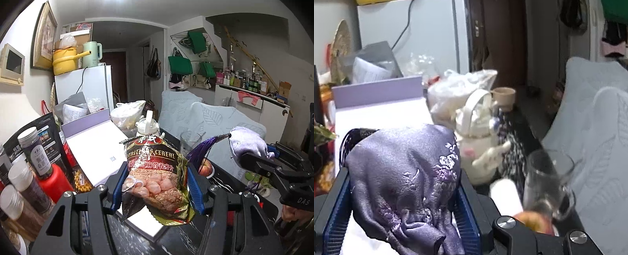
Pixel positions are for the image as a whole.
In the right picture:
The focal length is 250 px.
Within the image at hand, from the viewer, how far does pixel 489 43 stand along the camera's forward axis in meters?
3.775

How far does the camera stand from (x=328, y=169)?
47.6cm

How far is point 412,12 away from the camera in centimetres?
102.0

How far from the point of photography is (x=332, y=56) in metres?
0.652

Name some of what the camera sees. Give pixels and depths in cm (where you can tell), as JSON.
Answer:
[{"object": "glass mug", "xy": [547, 184]}, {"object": "purple embroidered pouch", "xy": [408, 188], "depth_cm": 8.6}]

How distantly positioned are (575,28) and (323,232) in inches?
98.25

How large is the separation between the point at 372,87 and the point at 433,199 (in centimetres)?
52.9

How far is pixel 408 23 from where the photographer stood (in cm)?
103.5

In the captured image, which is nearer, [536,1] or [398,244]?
[398,244]

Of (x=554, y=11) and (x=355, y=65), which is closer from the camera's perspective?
(x=355, y=65)

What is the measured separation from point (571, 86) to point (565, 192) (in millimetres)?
701

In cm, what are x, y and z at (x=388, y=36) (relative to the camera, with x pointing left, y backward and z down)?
(36.2, -105.2, -41.9)

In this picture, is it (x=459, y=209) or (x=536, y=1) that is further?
(x=536, y=1)

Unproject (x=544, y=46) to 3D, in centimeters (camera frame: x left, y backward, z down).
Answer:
(-109.3, -335.0, -109.1)

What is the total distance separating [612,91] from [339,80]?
0.787 m

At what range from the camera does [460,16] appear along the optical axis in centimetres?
105.3

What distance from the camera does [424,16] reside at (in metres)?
1.033

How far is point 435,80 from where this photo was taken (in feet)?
3.024
